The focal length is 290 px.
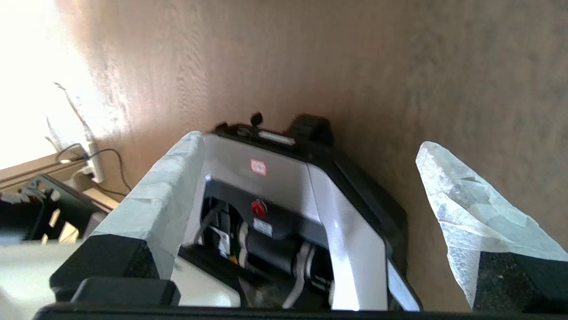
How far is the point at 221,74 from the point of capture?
0.790 m

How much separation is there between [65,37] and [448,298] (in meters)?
1.599

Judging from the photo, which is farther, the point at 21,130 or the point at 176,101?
the point at 21,130

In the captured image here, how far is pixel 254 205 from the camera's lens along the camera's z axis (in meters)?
0.531

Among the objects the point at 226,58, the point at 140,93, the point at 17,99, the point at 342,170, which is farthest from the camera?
the point at 17,99

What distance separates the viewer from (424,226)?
64.7cm

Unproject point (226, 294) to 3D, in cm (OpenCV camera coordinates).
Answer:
(-7.3, 16.4, 35.5)

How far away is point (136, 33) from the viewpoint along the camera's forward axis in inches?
35.96

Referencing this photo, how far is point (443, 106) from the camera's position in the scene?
1.763 ft

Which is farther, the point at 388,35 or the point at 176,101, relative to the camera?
the point at 176,101

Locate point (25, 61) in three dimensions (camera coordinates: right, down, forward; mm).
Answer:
(-1309, -506, 1432)

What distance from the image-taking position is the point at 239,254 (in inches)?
25.77

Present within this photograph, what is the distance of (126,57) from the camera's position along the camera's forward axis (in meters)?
0.988

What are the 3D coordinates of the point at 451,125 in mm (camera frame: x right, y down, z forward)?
(316, -69, 541)

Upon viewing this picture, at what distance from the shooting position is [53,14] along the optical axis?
3.701 feet

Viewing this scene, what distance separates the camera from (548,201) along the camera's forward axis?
1.663 ft

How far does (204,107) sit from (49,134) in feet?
4.479

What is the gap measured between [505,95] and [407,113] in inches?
6.28

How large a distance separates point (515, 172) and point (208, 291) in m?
0.557

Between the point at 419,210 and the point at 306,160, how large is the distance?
0.348m

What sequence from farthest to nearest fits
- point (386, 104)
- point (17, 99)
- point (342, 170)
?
point (17, 99) > point (386, 104) > point (342, 170)

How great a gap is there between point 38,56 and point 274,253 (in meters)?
1.537

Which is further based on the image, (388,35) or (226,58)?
(226,58)
